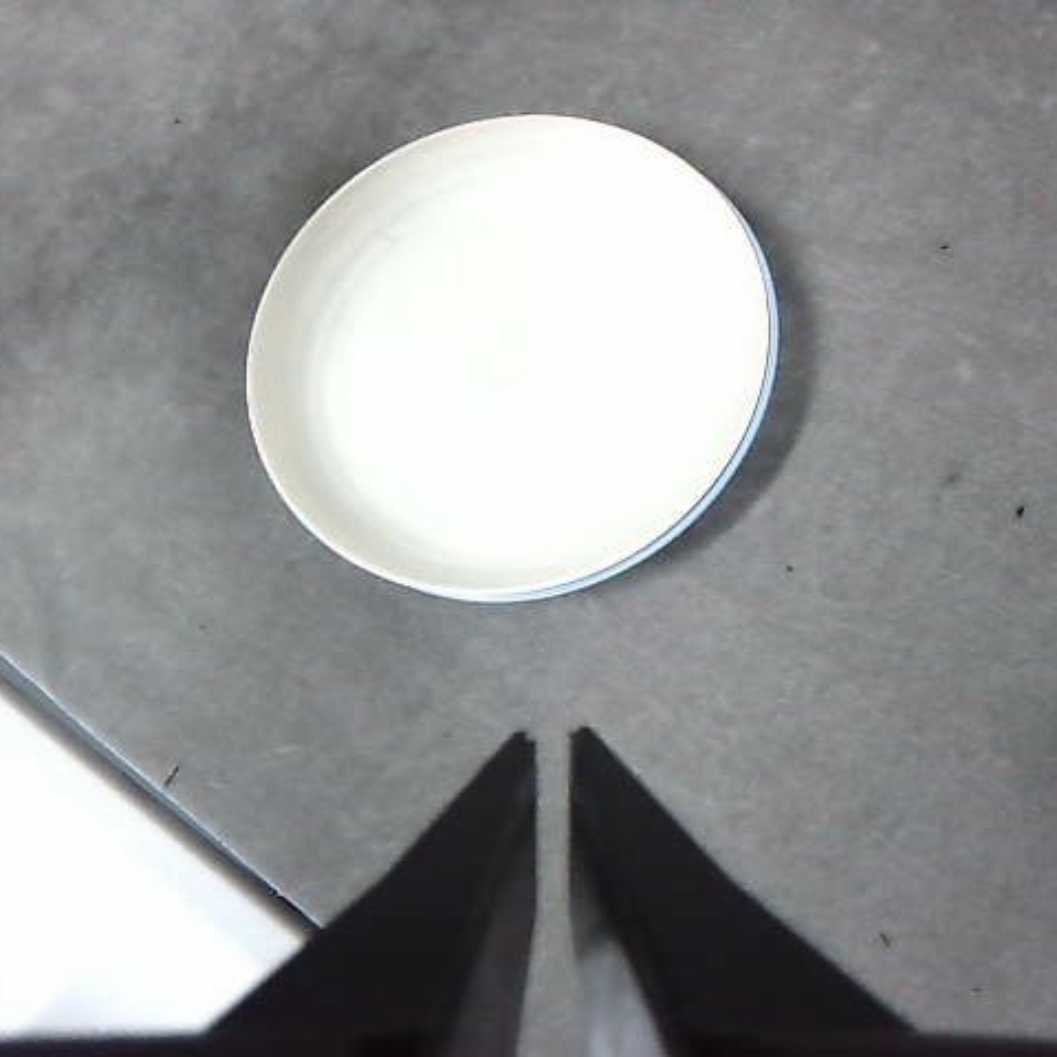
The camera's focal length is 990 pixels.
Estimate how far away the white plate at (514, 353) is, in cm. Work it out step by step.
True size: about 20.0 cm
Edge pixels: (344, 554), (681, 161)
Apparent size = sqrt((681 - 344)^2 + (554 - 161)^2) = 518 px
Distance from the camera = focal length * true size / apparent size = 990 * 20.0 / 518 = 38.2 cm
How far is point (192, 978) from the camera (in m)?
0.364
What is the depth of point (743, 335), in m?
0.369
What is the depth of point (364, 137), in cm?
47.5
